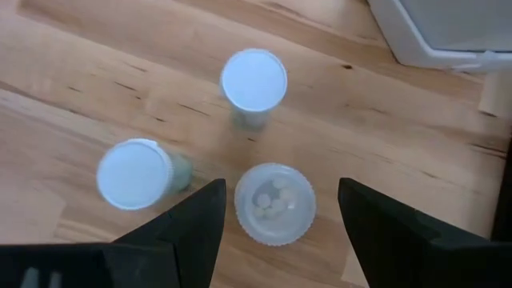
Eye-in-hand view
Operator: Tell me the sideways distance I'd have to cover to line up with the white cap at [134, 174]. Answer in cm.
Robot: left by 6 cm
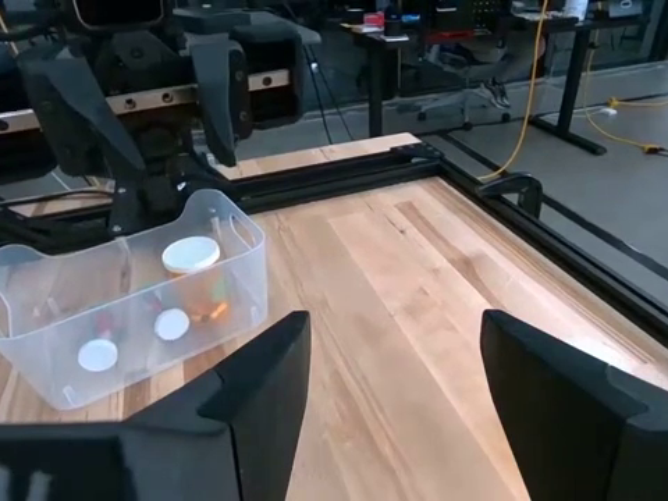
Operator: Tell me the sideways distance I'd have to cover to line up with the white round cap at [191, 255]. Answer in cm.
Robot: left by 15 cm
